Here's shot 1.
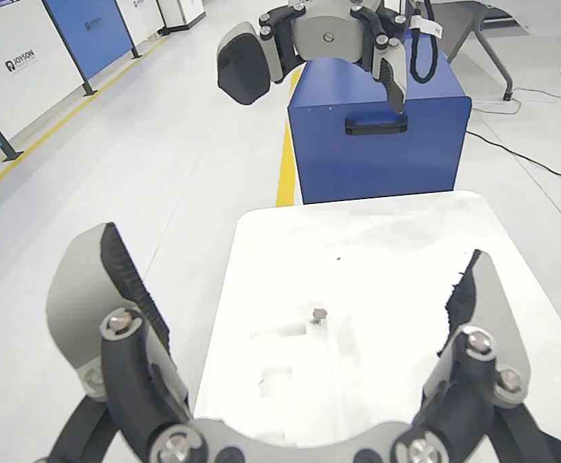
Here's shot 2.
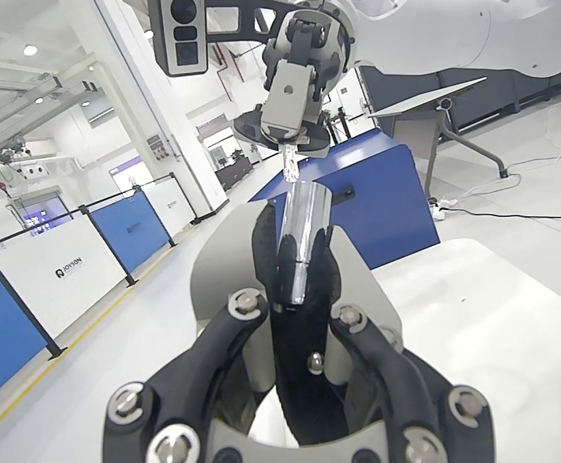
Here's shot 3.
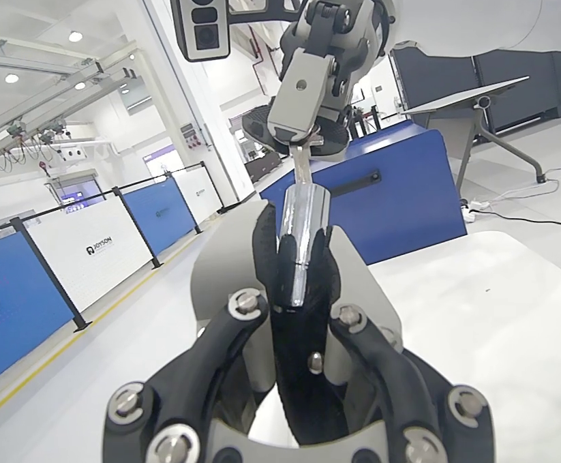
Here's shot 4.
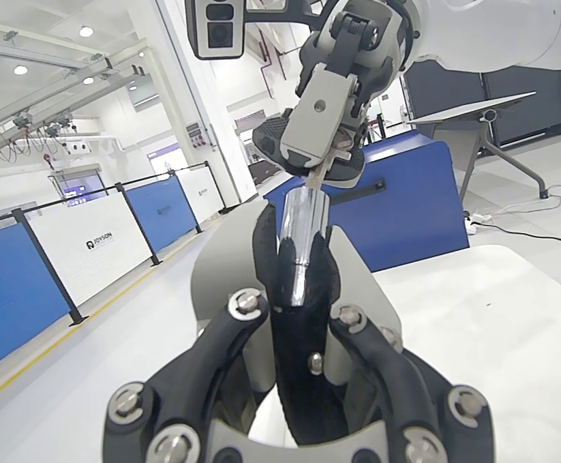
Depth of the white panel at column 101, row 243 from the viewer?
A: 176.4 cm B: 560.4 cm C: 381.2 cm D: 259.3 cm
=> C
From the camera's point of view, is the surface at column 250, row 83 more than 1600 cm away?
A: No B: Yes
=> A
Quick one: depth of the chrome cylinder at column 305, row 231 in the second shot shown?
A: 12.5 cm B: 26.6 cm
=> A
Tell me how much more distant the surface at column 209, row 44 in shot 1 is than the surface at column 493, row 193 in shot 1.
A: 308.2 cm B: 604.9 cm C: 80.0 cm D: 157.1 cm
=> A
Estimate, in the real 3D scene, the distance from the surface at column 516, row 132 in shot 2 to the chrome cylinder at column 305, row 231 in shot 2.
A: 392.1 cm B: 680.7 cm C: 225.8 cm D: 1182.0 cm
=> A
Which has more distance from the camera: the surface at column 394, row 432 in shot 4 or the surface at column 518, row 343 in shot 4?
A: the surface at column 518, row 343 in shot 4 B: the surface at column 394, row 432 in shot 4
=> A
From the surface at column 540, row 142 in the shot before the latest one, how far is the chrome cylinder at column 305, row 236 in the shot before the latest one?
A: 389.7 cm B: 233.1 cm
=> A
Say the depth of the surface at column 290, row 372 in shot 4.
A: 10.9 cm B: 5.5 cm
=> A
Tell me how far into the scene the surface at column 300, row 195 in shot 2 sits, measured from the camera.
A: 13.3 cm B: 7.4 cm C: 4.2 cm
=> A
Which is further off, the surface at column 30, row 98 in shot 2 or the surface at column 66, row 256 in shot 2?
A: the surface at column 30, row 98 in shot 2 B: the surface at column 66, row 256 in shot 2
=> A
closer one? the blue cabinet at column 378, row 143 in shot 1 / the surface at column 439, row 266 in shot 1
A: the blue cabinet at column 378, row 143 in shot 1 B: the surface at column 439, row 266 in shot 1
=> B
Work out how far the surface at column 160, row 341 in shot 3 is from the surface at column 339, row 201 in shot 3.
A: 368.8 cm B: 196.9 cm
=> B
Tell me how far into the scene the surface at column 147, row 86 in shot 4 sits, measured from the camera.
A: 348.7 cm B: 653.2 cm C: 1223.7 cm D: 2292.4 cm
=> B
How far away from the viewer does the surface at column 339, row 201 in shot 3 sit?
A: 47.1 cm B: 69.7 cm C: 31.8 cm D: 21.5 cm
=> B
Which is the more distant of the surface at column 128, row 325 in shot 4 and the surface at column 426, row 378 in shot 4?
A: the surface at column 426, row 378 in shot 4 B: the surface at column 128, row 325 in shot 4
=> B
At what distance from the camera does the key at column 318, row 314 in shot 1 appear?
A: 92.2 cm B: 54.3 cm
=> B
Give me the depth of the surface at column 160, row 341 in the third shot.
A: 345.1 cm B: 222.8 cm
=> B
